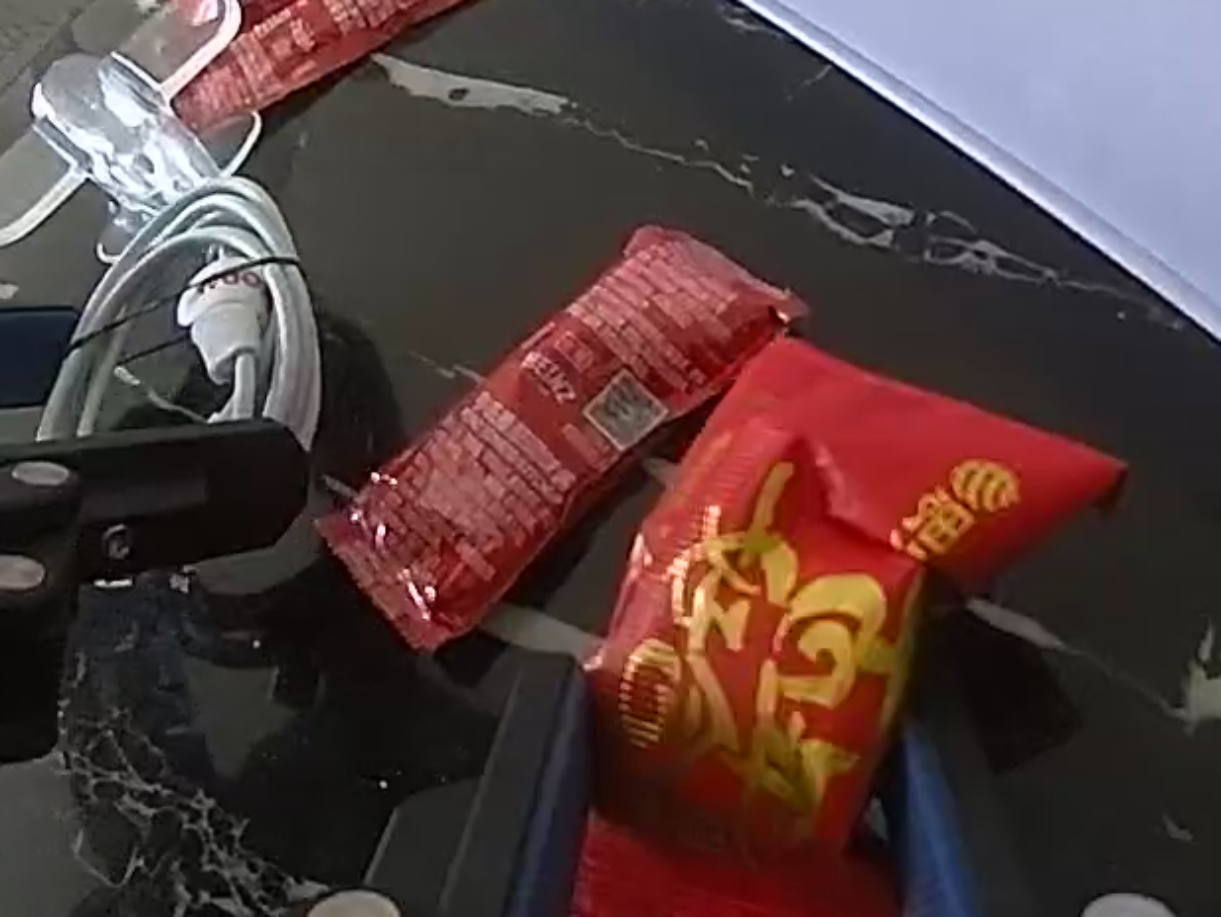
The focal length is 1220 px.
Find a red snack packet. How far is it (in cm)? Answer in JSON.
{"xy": [445, 524], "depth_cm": 17.1}
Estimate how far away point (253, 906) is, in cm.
14.9
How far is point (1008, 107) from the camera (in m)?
0.181
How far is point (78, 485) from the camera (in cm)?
12.6
